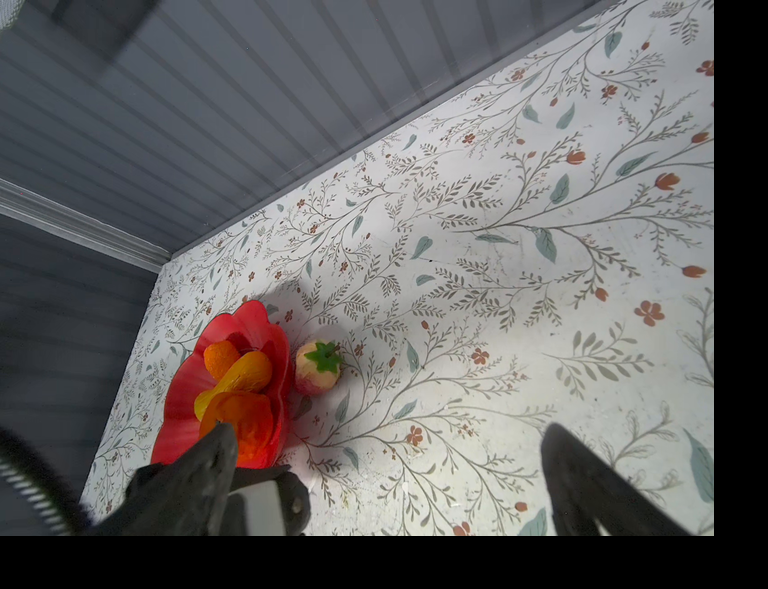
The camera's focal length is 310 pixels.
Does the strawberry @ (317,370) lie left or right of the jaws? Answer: For the strawberry @ (317,370), it's left.
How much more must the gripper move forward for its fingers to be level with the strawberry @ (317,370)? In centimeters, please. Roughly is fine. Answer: 17 centimeters.
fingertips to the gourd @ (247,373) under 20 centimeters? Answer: No
